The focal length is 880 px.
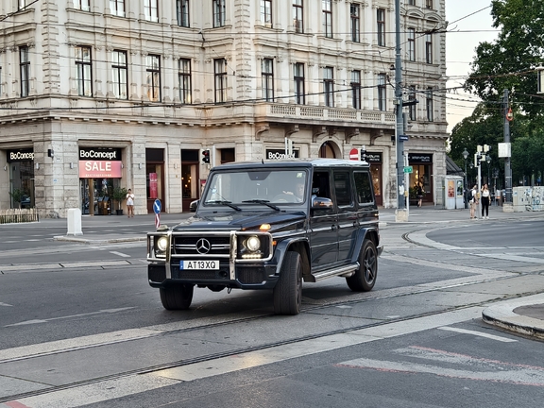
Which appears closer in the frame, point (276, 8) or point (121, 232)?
point (121, 232)

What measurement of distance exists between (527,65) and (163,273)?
55954 mm

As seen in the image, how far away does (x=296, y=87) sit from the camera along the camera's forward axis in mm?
54969

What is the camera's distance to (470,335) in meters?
9.61

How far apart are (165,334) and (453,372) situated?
356cm

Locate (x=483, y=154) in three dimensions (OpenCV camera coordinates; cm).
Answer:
(1181, -277, 4941)

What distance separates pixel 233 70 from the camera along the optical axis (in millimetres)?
51656

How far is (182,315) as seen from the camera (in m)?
11.4

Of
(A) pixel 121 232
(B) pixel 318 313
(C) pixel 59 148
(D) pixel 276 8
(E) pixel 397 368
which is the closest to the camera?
(E) pixel 397 368

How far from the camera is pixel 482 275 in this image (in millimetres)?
16406

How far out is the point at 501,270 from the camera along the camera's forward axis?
17.3 meters

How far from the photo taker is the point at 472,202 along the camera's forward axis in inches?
1704

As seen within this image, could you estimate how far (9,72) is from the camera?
4741 cm

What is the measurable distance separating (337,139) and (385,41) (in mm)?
9297

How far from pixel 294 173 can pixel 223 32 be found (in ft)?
135

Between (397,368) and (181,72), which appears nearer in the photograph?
(397,368)

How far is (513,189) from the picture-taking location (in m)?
54.1

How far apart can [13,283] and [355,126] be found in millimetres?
42944

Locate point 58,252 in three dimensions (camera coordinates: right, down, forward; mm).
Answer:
(-5833, 1326, 24078)

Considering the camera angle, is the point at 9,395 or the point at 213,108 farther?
the point at 213,108

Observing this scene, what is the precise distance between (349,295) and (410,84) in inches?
2046

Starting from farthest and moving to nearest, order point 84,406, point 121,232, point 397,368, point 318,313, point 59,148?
point 59,148 → point 121,232 → point 318,313 → point 397,368 → point 84,406

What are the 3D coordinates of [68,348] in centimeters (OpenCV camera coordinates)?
(-212, 150, 922)
